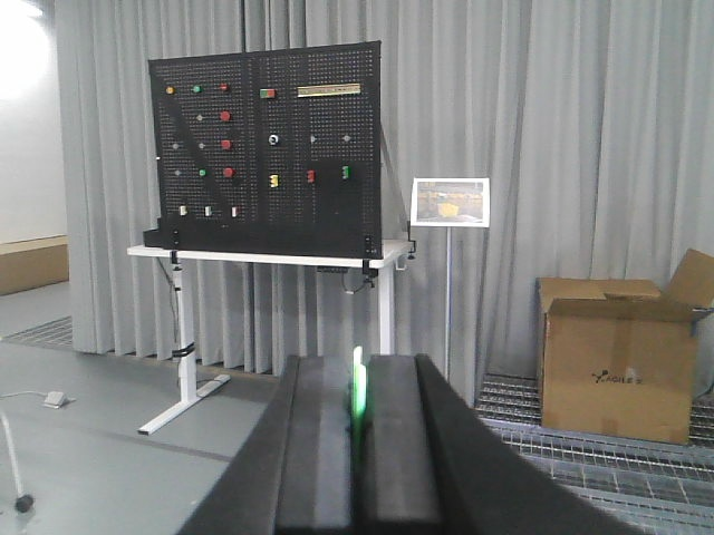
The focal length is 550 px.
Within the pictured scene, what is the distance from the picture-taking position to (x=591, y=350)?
1.951m

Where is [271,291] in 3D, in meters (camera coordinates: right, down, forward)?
(-0.455, 0.218, 2.948)

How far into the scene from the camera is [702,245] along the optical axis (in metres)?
2.273

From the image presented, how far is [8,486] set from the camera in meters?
2.061

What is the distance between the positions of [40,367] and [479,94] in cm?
287.1

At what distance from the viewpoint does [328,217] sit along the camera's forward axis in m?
2.073

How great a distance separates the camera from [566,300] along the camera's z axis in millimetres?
1880

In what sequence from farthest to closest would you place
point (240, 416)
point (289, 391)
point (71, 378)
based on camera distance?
point (71, 378), point (240, 416), point (289, 391)

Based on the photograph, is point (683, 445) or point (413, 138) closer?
point (683, 445)

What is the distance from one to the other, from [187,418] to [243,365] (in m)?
0.568

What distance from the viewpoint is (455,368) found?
2.641m

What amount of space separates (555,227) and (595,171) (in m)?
0.298

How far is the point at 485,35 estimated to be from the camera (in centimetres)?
241.8

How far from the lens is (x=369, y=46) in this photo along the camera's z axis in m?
1.924

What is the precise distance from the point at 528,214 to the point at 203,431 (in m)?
1.763

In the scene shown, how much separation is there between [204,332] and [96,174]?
1.135 m

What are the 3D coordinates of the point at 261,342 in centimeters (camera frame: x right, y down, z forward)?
(-51.6, 50.1, 300.0)

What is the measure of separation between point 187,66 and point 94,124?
4.516 feet

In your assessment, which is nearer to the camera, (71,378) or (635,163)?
(635,163)

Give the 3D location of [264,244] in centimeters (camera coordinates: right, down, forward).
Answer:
(-36.2, -2.5, 217.8)

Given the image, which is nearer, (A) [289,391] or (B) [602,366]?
(A) [289,391]

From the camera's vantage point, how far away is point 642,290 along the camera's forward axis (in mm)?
2300

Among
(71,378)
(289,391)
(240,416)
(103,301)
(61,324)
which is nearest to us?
(289,391)
